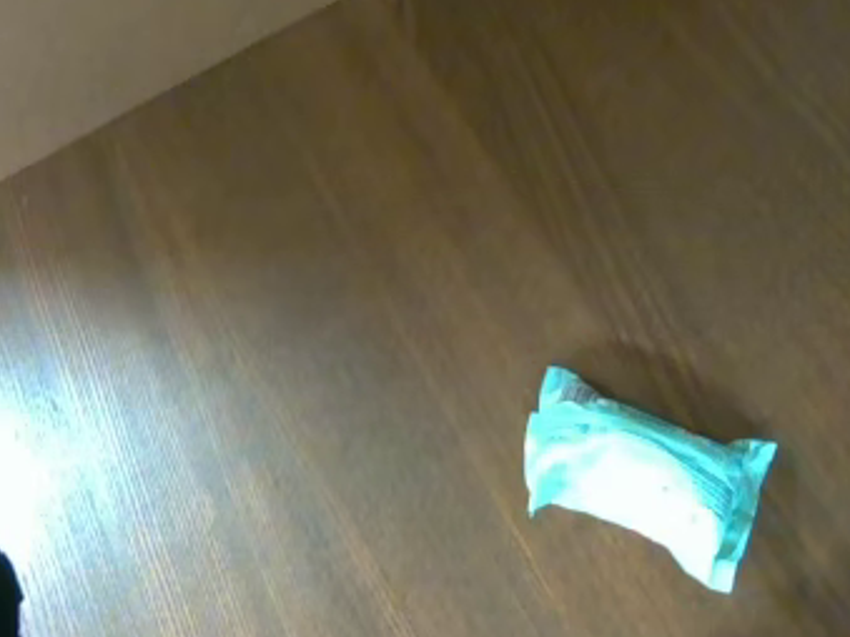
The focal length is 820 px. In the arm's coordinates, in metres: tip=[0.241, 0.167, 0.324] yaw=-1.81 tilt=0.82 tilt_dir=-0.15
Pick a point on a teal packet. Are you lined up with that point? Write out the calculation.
Teal packet: pixel (645, 472)
Spot straight below the gripper: (534, 602)
Error right in the picture ~ 0.055 m
Error up in the picture ~ 0.059 m
Picture right, in the arm's axes = (cos(yaw), sin(yaw)) = (cos(-1.81), sin(-1.81)) = (-0.237, -0.972)
Picture up, in the arm's axes = (-sin(yaw), cos(yaw)) = (0.972, -0.237)
Move = error right * picture right + error up * picture up = 0.055 * (-0.237, -0.972) + 0.059 * (0.972, -0.237) = (0.044, -0.067) m
Target = tip + move = (0.241, 0.167) + (0.044, -0.067) = (0.285, 0.100) m
Length of the move = sqrt(0.044**2 + (-0.067)**2) = 0.080 m
Lined up (within 0.02 m)? 0.080 >= 0.02, so no
